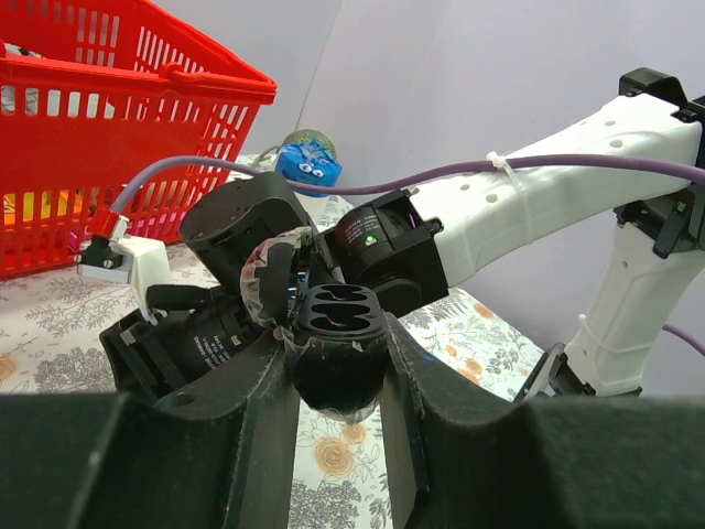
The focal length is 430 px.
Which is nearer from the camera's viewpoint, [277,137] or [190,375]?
[190,375]

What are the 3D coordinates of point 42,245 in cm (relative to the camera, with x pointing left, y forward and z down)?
(30.9, 43.8, -2.4)

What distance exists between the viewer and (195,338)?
0.924 ft

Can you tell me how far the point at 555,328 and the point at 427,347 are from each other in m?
0.312

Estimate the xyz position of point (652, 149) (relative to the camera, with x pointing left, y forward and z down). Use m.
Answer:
(-0.194, 0.268, -0.075)

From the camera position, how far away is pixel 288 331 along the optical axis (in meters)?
0.114

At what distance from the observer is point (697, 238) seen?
31.5cm

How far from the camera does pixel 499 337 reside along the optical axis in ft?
2.418

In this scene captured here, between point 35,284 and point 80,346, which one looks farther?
point 35,284

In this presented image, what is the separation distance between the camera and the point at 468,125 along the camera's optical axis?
2.632 feet

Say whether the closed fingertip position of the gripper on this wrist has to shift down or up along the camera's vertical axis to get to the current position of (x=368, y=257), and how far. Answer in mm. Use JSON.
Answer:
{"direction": "up", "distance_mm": 25}

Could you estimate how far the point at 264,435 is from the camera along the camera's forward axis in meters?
0.072

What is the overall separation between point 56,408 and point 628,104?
35.8 centimetres

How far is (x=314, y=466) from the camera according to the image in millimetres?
408

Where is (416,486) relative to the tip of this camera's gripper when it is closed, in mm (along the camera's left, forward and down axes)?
(-12, -86, 14)

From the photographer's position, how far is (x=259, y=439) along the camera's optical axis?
68 mm

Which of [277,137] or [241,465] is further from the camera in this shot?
[277,137]

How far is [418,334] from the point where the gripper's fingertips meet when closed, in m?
0.519

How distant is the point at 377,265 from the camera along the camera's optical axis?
270mm

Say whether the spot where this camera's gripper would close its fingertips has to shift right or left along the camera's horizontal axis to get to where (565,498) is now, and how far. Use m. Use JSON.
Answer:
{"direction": "right", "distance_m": 0.017}

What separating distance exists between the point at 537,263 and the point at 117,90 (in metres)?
0.704

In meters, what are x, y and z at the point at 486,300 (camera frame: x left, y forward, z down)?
(-0.284, 0.859, 0.063)

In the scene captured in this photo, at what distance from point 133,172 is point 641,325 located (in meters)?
0.524

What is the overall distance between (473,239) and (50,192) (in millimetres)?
385

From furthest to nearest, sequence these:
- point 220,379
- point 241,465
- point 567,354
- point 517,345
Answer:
point 517,345, point 567,354, point 220,379, point 241,465

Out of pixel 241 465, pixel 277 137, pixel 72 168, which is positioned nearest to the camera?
pixel 241 465

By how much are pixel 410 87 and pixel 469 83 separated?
0.122 m
